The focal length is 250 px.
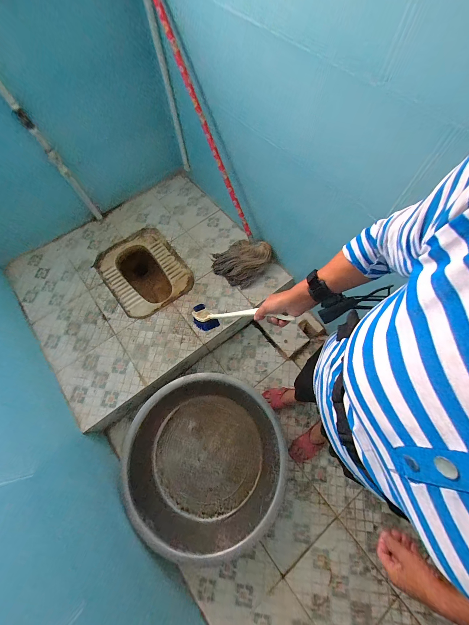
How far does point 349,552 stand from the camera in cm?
95.4

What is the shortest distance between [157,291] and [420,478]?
4.195 ft

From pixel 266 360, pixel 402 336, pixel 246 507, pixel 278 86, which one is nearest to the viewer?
pixel 402 336

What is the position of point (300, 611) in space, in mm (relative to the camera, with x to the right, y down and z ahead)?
(238, 1086, 906)

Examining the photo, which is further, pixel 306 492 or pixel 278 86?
pixel 306 492

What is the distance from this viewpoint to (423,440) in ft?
0.603

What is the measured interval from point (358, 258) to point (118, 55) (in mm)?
1371

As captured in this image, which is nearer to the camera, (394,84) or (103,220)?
(394,84)

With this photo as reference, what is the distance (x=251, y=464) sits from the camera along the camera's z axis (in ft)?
3.572

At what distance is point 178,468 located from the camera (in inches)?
43.22

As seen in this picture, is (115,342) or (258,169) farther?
(115,342)

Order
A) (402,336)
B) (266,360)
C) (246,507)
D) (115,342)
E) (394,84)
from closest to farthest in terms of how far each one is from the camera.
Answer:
(402,336) → (394,84) → (246,507) → (115,342) → (266,360)

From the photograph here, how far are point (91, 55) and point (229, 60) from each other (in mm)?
738

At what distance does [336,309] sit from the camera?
0.476m

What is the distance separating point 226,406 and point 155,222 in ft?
3.633

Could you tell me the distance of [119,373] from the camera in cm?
109.3

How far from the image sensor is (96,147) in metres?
1.365

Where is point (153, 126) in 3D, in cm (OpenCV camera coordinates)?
(-40.0, -92.0, 123.4)

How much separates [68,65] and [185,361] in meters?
1.437

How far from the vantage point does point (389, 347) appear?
209mm

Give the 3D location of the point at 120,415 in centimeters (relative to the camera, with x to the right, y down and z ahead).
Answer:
(-51.4, 46.5, 112.9)

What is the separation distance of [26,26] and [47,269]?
1014mm

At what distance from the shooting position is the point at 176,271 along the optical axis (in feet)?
4.368
